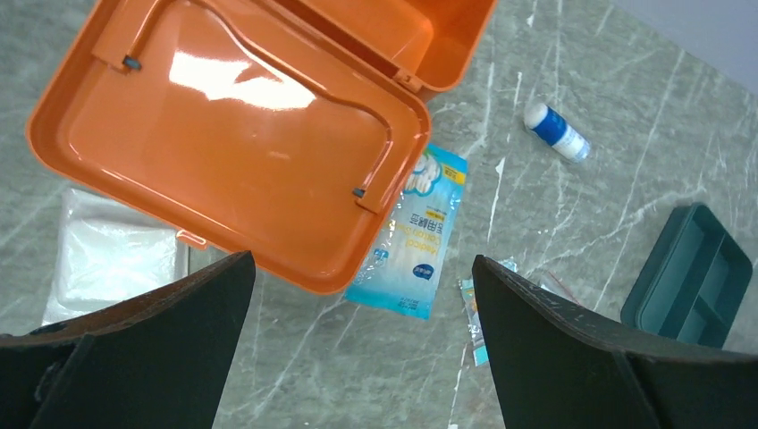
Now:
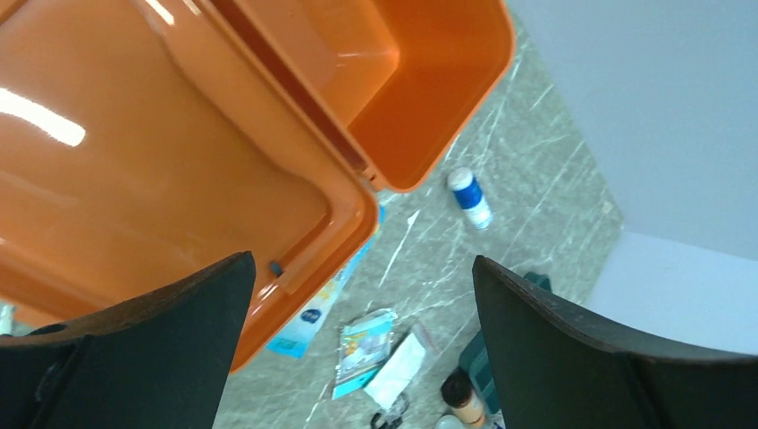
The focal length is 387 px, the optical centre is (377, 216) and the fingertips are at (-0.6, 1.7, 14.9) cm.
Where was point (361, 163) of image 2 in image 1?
[393, 68]
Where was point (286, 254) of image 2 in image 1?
[363, 178]
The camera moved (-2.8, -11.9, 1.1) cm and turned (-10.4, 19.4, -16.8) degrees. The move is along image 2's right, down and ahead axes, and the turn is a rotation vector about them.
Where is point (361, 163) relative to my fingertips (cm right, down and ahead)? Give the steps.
Match in image 1: (393, 68)
Lens distortion: small
Without the rotation = (393, 68) rotated by (10.4, -19.4, 16.8) degrees = (315, -32)
Disparity in y = -32 - 163 = -195 px
Pixels from centre = -32 - 216 = -248 px
Depth = (focal length × move down - pixels from centre × move ahead) / disparity = (387 × (-11.9) - (-248) × 1.1) / (-195) = (-4605.3 - (-272.8)) / (-195) = -4332.5 / (-195) = 22.2 cm
Right of the camera = (x - centre x) × depth / focal length = (361 - 377) × 22.2 / 387 = -0.9 cm
Down from the camera = (y - centre y) × depth / focal length = (163 - 216) × 22.2 / 387 = -3.0 cm
Offset = (right, down, depth) - fingertips = (-0.9, -3.0, 22.2) - (-0.6, 1.7, 14.9) = (-0.3, -4.7, 7.3) cm
Would the fingertips close on that exact spot? no
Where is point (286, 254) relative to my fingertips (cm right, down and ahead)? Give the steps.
Match in image 1: (363, 178)
Lens distortion: small
Without the rotation = (363, 178) rotated by (10.4, -19.4, 16.8) degrees = (248, 77)
Disparity in y = 77 - 254 = -177 px
Pixels from centre = 77 - 216 = -139 px
Depth = (focal length × move down - pixels from centre × move ahead) / disparity = (387 × (-11.9) - (-139) × 1.1) / (-177) = (-4605.3 - (-152.9)) / (-177) = -4452.4 / (-177) = 25.2 cm
Right of the camera = (x - centre x) × depth / focal length = (286 - 377) × 25.2 / 387 = -5.9 cm
Down from the camera = (y - centre y) × depth / focal length = (254 - 216) × 25.2 / 387 = 2.5 cm
Offset = (right, down, depth) - fingertips = (-5.9, 2.5, 25.2) - (-0.6, 1.7, 14.9) = (-5.3, 0.8, 10.3) cm
Would the fingertips close on that exact spot? no
